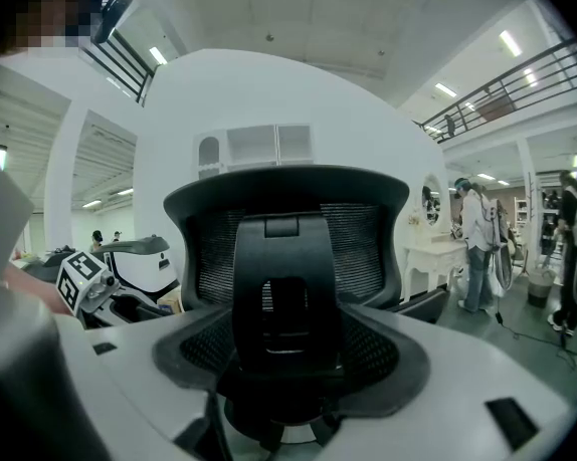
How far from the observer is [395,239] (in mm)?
1458

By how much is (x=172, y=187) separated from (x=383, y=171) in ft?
6.962

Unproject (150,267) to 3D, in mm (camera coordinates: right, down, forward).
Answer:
(-1052, 281, 899)

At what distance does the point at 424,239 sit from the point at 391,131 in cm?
129.3

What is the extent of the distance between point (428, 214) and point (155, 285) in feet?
9.444

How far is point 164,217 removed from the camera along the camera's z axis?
1.261 meters

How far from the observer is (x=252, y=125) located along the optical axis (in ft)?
3.671

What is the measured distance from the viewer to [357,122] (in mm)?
1286

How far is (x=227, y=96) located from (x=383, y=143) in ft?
5.529

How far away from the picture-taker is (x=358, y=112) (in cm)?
128.6

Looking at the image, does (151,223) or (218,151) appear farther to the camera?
(151,223)

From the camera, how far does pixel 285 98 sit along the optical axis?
1.199m

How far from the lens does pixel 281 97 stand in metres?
1.196

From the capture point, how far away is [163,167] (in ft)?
4.057

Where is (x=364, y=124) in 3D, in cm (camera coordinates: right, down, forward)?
(78.9, -111.0, 129.8)

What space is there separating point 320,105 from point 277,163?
2.641 feet

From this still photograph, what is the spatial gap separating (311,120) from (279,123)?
0.970 ft

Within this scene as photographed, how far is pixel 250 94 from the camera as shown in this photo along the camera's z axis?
1.182 metres

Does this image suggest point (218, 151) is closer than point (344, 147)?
Yes

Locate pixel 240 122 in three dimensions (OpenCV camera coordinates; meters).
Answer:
(-0.438, -1.005, 1.196)
